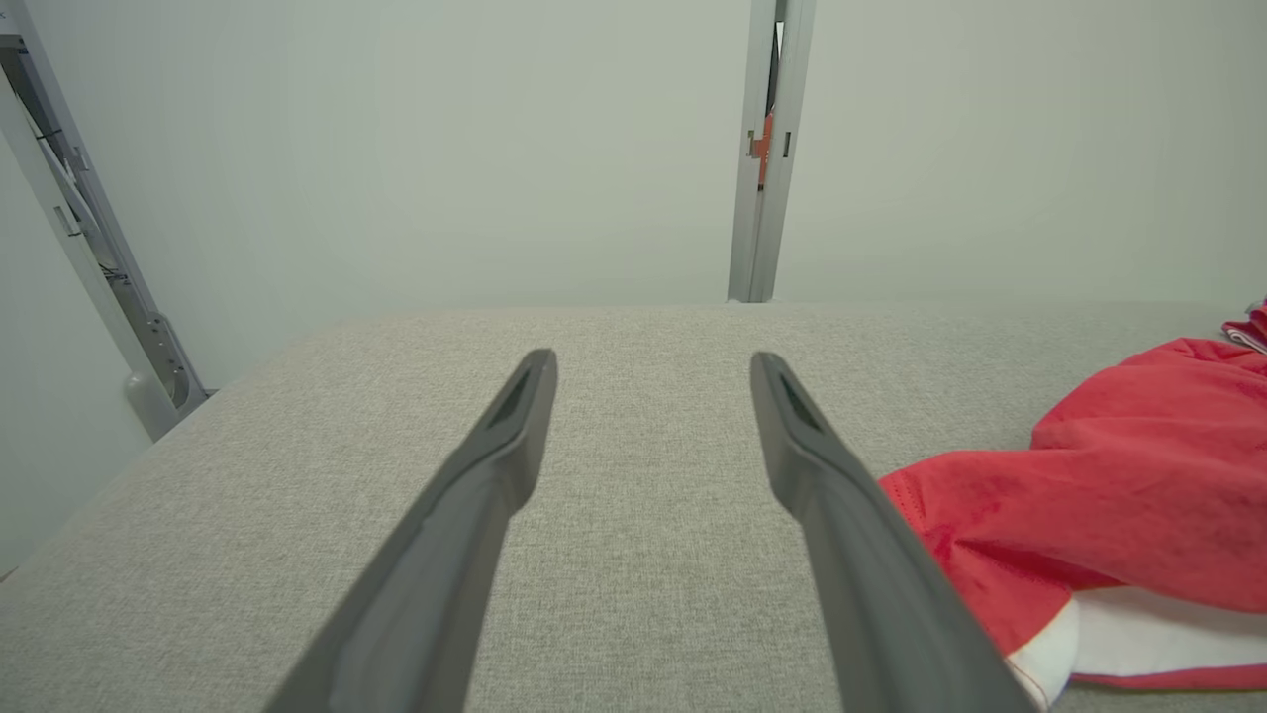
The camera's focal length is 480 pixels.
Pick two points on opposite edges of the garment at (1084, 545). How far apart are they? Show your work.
True size: about 13.3 cm
Endpoints: (1071, 393), (1096, 680)
Apparent size = sqrt((1096 - 1071)^2 + (680 - 393)^2) = 288 px
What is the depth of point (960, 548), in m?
0.20
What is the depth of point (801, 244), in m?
0.77
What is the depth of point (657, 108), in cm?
67.2
